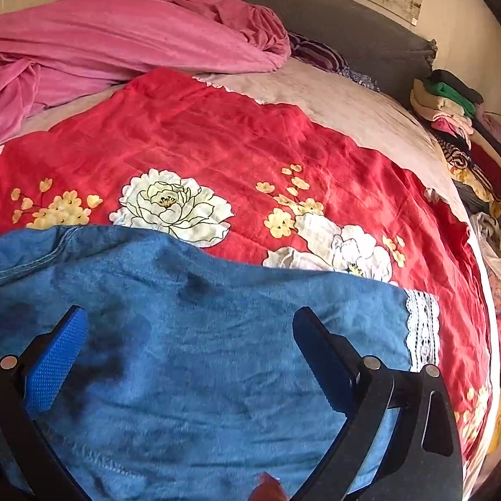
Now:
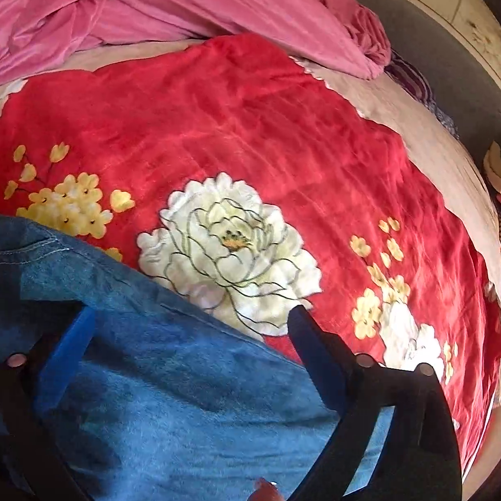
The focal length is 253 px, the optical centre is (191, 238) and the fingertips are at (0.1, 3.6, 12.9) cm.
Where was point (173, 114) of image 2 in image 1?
[114, 144]
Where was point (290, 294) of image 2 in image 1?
[211, 221]
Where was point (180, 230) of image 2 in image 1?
[133, 205]
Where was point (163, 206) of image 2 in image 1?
[120, 196]
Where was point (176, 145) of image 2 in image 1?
[120, 161]
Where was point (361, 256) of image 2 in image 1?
[266, 192]
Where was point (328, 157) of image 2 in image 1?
[231, 140]
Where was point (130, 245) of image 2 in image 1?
[106, 221]
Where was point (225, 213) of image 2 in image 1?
[158, 189]
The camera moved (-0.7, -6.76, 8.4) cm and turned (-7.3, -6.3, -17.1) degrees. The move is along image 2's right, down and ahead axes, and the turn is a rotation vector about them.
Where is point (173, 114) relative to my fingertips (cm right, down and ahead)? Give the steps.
Same point in image 1: (114, 144)
Lens distortion: too large to triangulate
Depth by eye ≈ 20.8 cm
Right of the camera ≈ -1.5 cm
Down from the camera ≈ -11.2 cm
Offset = (right, down, depth) − fingertips = (-1.5, -11.2, 20.8) − (0.1, 3.6, 12.9) = (-1.6, -14.8, 7.9) cm
Is that point where the fingertips would close? no
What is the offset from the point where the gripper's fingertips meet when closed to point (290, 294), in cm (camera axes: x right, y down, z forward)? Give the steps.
Same point in image 1: (211, 221)
Lens distortion: small
Corrected for the turn = (211, 221) rotated by (7.3, 6.3, 17.1) degrees = (249, 199)
Disparity in y = 199 − 294 = -95 px
Pixels from centre = 199 − 238 = -39 px
Depth = (focal length × move down − pixels from centre × move ahead) / disparity = (253 × (-6.76) − (-39) × 8.4) / (-95) = (-1710.28 − (-327.6)) / (-95) = -1382.68 / (-95) = 14.6 cm
Right of the camera ≈ 6.1 cm
Down from the camera ≈ 3.4 cm
Offset = (right, down, depth) − fingertips = (6.1, 3.4, 14.6) − (0.1, 3.6, 12.9) = (6.0, -0.2, 1.7) cm
Is that point where the fingertips would close? no
